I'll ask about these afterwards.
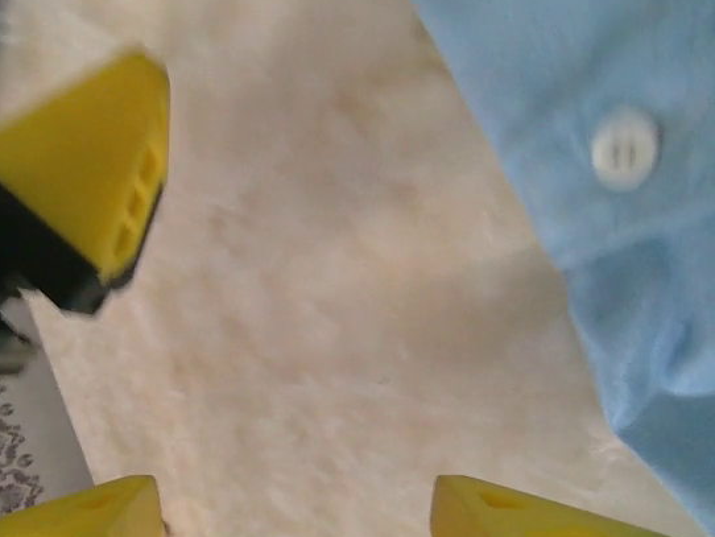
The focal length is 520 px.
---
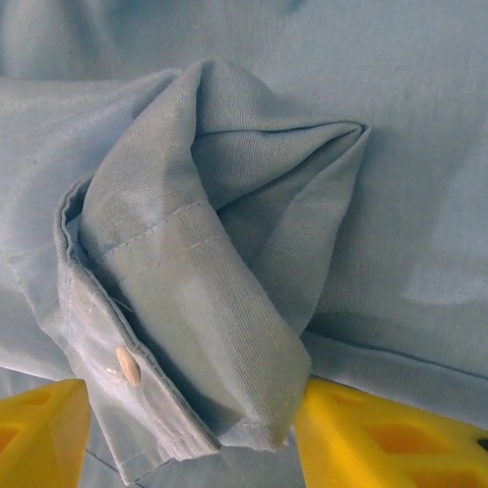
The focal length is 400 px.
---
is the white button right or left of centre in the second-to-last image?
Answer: Right
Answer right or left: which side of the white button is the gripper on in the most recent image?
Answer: Right
